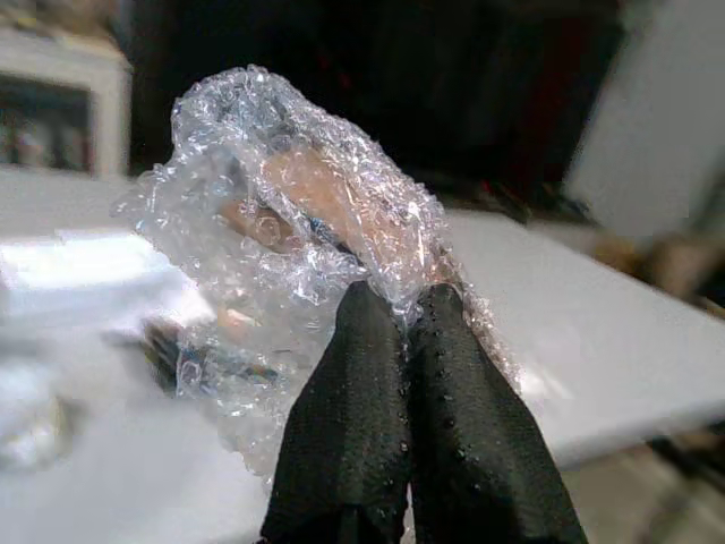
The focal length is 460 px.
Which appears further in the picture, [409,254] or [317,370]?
[409,254]

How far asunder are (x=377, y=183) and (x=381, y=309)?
0.049 meters

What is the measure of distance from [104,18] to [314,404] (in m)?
1.361

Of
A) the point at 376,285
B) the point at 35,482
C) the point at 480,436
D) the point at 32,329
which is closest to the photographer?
the point at 480,436

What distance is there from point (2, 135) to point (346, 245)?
118.0 cm

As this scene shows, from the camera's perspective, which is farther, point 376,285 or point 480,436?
point 376,285

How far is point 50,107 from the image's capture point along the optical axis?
0.976 metres

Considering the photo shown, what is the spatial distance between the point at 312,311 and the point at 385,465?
57 millimetres

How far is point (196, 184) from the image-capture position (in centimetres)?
12.1

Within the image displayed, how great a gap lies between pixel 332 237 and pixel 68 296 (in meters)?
0.346

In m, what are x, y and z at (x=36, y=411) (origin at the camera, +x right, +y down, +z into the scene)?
(-0.176, 0.078, 0.247)

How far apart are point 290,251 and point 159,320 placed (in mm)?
280

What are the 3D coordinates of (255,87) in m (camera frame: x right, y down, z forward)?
(-0.029, -0.049, 0.125)

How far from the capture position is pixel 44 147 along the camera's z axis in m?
1.011

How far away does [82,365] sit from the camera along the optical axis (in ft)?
1.045

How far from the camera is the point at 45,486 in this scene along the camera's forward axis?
230mm

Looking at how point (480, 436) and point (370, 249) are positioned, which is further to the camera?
point (370, 249)

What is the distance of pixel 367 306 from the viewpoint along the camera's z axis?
81 millimetres

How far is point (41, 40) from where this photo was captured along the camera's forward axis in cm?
90.2

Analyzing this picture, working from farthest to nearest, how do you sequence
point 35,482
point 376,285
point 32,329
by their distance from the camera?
1. point 32,329
2. point 35,482
3. point 376,285

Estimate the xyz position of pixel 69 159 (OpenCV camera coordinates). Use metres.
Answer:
(-0.666, -0.244, 1.037)

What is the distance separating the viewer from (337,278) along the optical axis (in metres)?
0.106

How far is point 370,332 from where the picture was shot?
2.84 inches
